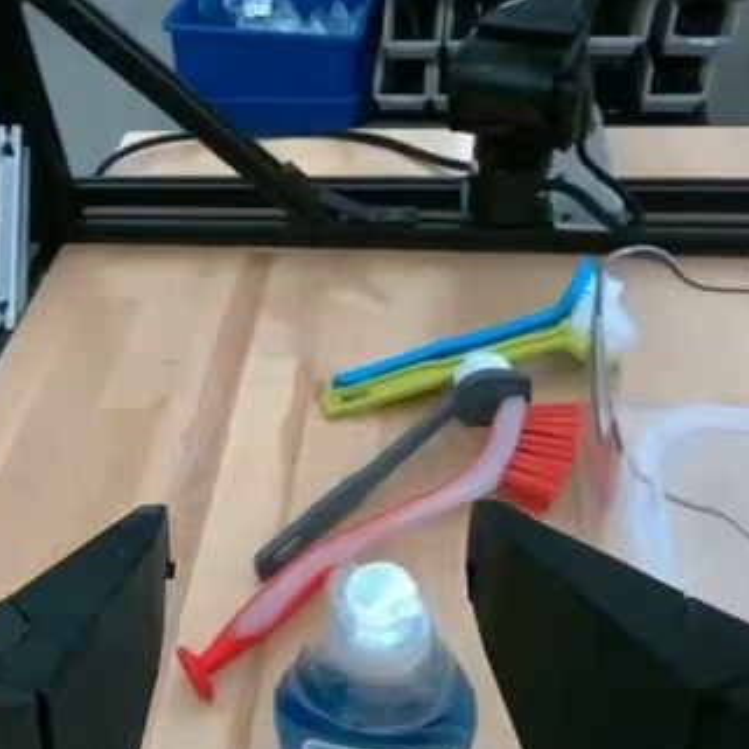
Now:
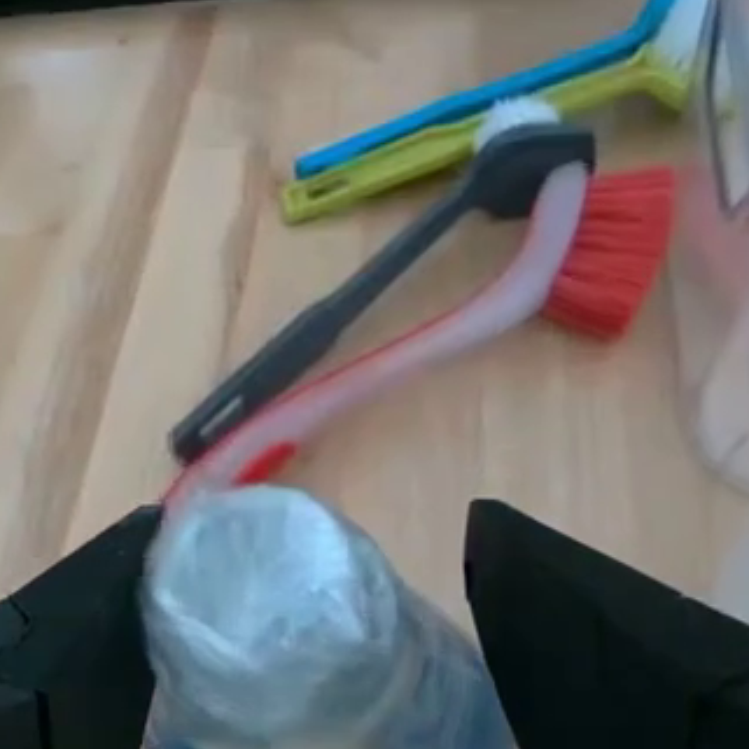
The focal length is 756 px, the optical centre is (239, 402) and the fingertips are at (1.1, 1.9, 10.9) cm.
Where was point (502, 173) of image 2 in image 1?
[472, 398]
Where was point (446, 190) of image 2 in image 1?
[436, 405]
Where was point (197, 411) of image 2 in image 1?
[272, 543]
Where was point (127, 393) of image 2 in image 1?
[218, 529]
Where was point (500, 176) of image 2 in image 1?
[471, 400]
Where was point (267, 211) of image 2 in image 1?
[312, 407]
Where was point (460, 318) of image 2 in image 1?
[445, 492]
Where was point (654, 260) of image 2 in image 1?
[567, 463]
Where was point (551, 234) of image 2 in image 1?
[503, 441]
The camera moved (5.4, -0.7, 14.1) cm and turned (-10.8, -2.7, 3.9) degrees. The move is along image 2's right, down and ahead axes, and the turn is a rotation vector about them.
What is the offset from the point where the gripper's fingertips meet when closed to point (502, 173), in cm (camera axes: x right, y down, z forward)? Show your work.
Match in image 1: (472, 398)
Lens distortion: small
Corrected for the turn = (472, 398) rotated by (10.8, 2.7, -3.9) degrees = (511, 235)
Disparity in y = 235 - 173 = 62 px
Pixels from centre = 235 - 402 = -167 px
Depth = (focal length * move down - pixels from centre * move ahead) / disparity = (756 * (-0.7) - (-167) * 14.1) / 62 = (-529.2 - (-2354.7)) / 62 = 1825.5 / 62 = 29.4 cm
Right of the camera = (x - centre x) * depth / focal length = (502 - 239) * 29.4 / 756 = 10.2 cm
Down from the camera = (y - centre y) * depth / focal length = (173 - 402) * 29.4 / 756 = -8.9 cm
From the fingertips = (right, down, depth) - fingertips = (10.2, -8.9, 29.4) - (1.1, 1.9, 10.9) = (9.1, -10.8, 18.5) cm
Between the fingers? no
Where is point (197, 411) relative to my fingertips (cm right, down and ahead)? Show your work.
Match in image 1: (272, 543)
Lens distortion: small
Corrected for the turn = (272, 543) rotated by (10.8, 2.7, -3.9) degrees = (312, 395)
Disparity in x = 312 - 197 = 115 px
Pixels from centre = 312 - 239 = 73 px
Depth = (focal length * move right - pixels from centre * move ahead) / disparity = (756 * 5.4 - 73 * 14.1) / 115 = (4082.4 - 1029.3) / 115 = 3053.1 / 115 = 26.5 cm
Right of the camera = (x - centre x) * depth / focal length = (197 - 239) * 26.5 / 756 = -1.5 cm
Down from the camera = (y - centre y) * depth / focal length = (411 - 402) * 26.5 / 756 = 0.3 cm
From the fingertips = (right, down, depth) - fingertips = (-1.5, 0.3, 26.5) - (1.1, 1.9, 10.9) = (-2.6, -1.6, 15.6) cm
Between the fingers? no
